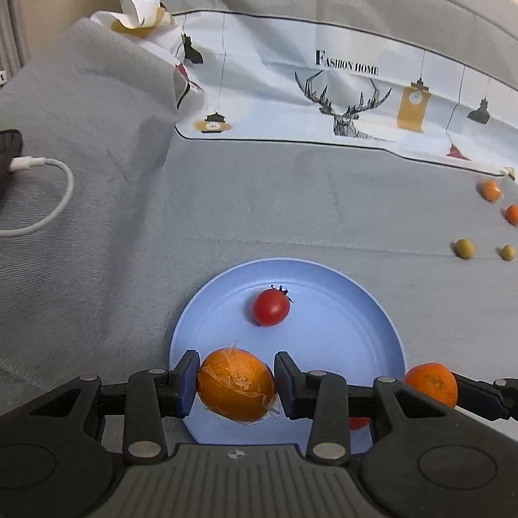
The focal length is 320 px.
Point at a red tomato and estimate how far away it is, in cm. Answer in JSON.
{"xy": [270, 307], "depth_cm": 26.6}
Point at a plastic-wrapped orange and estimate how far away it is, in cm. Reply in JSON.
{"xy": [235, 390], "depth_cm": 12.2}
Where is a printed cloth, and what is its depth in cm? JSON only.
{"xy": [332, 97], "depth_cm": 49.6}
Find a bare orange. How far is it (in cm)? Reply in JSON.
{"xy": [434, 382], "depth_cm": 14.0}
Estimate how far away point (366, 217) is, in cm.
37.8
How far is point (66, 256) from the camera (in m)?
0.20
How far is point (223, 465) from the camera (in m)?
0.06
